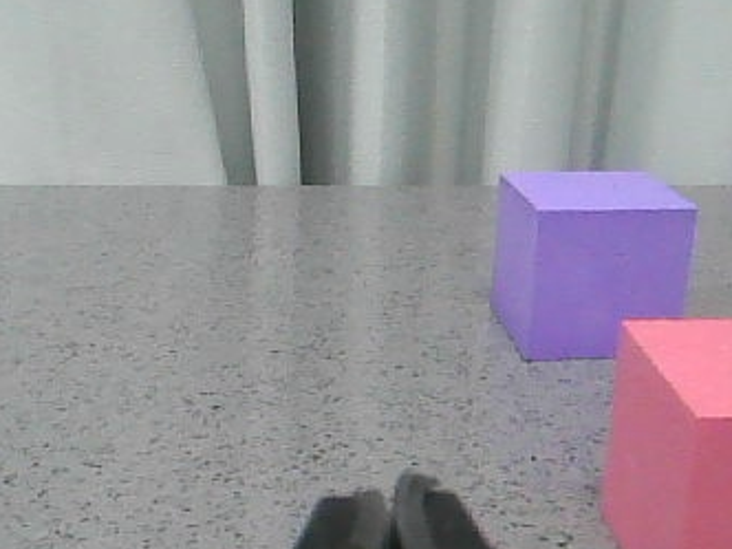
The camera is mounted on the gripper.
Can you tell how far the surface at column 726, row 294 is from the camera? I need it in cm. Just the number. 48.8
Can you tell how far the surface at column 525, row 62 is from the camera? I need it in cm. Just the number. 65.7
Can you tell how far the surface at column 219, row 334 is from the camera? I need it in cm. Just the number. 43.2
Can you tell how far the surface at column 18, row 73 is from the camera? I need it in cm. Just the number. 63.1
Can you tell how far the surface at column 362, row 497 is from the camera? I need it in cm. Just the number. 11.2
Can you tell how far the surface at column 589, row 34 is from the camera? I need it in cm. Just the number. 68.5
